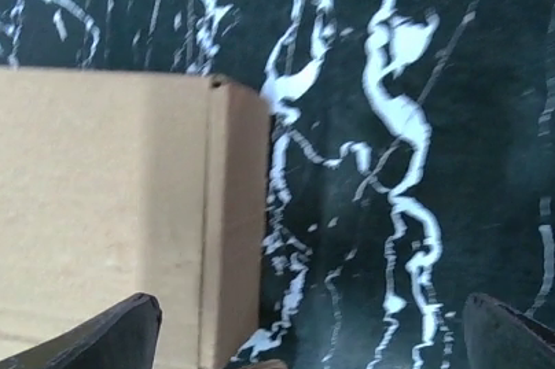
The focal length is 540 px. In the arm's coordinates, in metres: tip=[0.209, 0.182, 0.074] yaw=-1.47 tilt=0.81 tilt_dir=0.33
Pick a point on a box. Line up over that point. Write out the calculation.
Box: at (43, 195)
Where the gripper would land: (351, 276)
Error right in the image ≈ -0.091 m
Error up in the image ≈ 0.033 m
Image right, in the arm's axes = (cos(yaw), sin(yaw)) = (cos(-1.47), sin(-1.47)) = (0.101, -0.995)
Image up, in the arm's axes = (-sin(yaw), cos(yaw)) = (0.995, 0.101)
Move = error right * image right + error up * image up = -0.091 * (0.101, -0.995) + 0.033 * (0.995, 0.101) = (0.024, 0.094) m
New position = tip + move = (0.209, 0.182) + (0.024, 0.094) = (0.233, 0.276) m
Length of the move = sqrt(0.024^2 + 0.094^2) = 0.097 m
Lined up to begin with (within 0.02 m)? 0.097 >= 0.02, so no
